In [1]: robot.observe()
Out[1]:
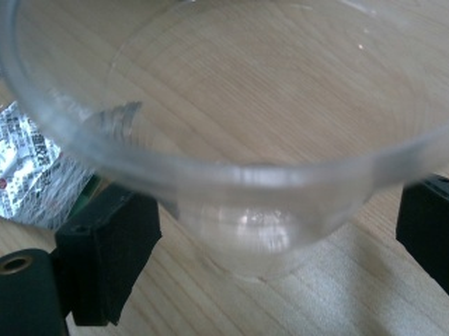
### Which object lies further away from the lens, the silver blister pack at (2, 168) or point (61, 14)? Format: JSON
{"result": "point (61, 14)"}

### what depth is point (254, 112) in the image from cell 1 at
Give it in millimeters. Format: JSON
{"result_mm": 148}

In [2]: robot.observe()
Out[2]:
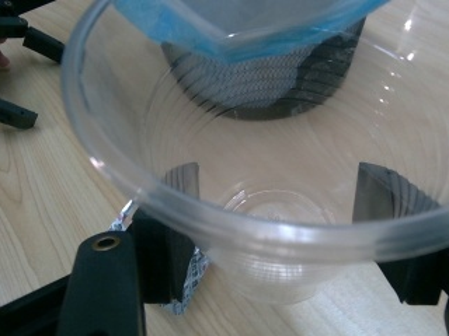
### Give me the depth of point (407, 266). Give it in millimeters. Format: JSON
{"result_mm": 70}

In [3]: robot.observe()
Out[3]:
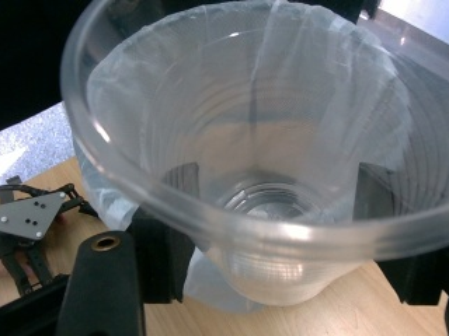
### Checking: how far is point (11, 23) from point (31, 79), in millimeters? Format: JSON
{"result_mm": 210}

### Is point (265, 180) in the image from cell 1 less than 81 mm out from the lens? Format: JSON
{"result": false}

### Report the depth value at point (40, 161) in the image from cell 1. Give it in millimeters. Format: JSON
{"result_mm": 136}

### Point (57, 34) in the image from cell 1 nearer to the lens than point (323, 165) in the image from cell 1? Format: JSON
{"result": false}

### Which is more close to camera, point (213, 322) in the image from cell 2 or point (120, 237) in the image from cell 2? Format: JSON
{"result": "point (120, 237) in the image from cell 2"}

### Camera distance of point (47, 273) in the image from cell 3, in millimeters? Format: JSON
{"result_mm": 390}

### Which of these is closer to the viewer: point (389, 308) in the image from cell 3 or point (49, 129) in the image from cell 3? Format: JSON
{"result": "point (389, 308) in the image from cell 3"}

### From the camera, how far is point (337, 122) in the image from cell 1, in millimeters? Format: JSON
{"result_mm": 141}

